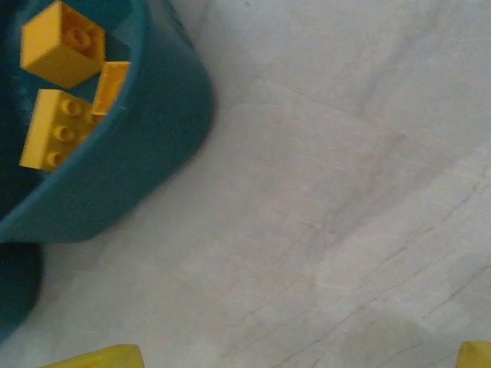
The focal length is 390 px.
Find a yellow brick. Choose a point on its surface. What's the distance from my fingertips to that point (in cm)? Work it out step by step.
Where the fingertips would meet: at (298, 363), depth: about 9.3 cm
Yellow brick: at (62, 43), depth: about 23.1 cm
Forward = object depth - fingertip depth = 23.1 - 9.3 = 13.8 cm
Right of the fingertips: about -13.9 cm
Down from the fingertips: about -13.8 cm
Straight-line distance = sqrt(forward^2 + right^2 + down^2) = sqrt(13.8^2 + (-13.9)^2 + (-13.8)^2) = 24.0 cm
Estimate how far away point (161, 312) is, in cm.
21.0
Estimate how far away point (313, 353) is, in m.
0.170
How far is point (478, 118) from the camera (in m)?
0.156
